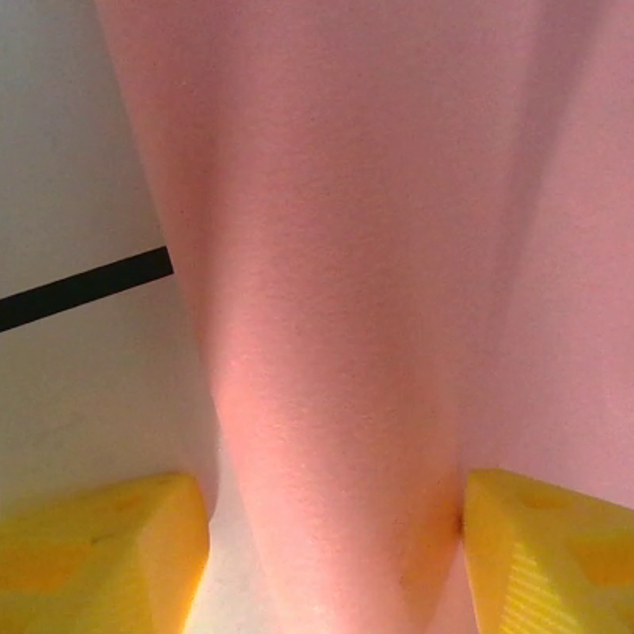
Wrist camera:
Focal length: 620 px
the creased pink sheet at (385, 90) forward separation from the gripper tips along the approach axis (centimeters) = 2.1
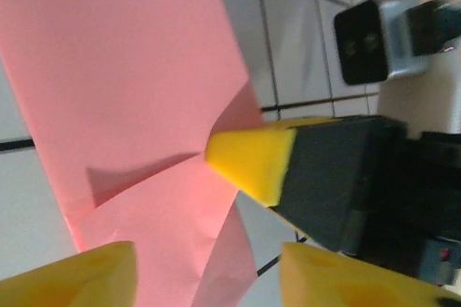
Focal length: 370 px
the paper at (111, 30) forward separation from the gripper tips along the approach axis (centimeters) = 9.5
